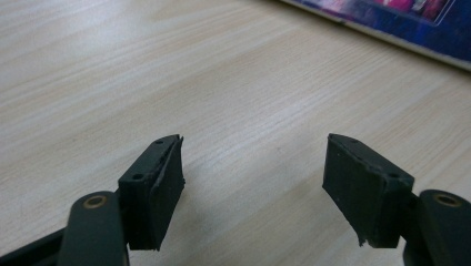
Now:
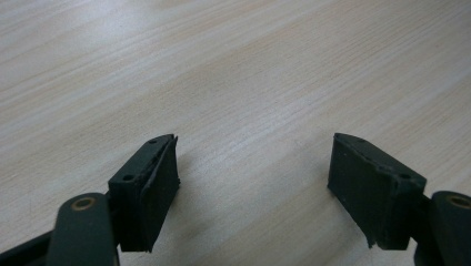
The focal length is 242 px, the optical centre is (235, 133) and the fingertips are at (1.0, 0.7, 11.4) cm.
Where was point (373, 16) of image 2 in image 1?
[351, 35]
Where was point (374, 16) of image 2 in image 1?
[352, 35]
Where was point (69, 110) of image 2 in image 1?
[62, 115]
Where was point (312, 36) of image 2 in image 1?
[295, 51]
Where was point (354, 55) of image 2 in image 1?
[333, 71]
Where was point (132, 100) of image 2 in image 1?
[125, 107]
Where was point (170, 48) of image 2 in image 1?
[162, 58]
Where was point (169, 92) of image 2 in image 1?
[160, 100]
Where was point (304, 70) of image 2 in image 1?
[288, 83]
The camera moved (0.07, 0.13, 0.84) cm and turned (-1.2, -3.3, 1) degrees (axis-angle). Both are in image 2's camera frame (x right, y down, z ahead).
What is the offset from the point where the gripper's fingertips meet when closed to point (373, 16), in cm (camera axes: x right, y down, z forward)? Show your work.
Same point in image 1: (351, 35)
Lens distortion: small
With the camera's turn undone = (351, 35) rotated by (1.2, 3.3, -1) degrees = (368, 24)
Shift in y = 24 - 16 = 8 px, too small to triangulate
Depth by eye: about 14.6 cm
Right of the camera: about 8.4 cm
Down from the camera: about -7.2 cm
From the fingertips = (right, down, depth) - fingertips = (8.4, -7.2, 14.6) - (1.0, 0.7, 11.4) = (7.4, -7.9, 3.2) cm
If I closed now, would that point be between the fingertips? no
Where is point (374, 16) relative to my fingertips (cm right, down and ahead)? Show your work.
Same point in image 1: (352, 35)
Lens distortion: small
With the camera's turn undone = (352, 35) rotated by (1.2, 3.3, -1) degrees = (369, 24)
Shift in y = 24 - 16 = 8 px, too small to triangulate
Depth by eye: about 14.6 cm
Right of the camera: about 8.5 cm
Down from the camera: about -7.2 cm
From the fingertips = (right, down, depth) - fingertips = (8.5, -7.2, 14.6) - (1.0, 0.7, 11.4) = (7.5, -7.9, 3.2) cm
If I closed now, would that point be between the fingertips? no
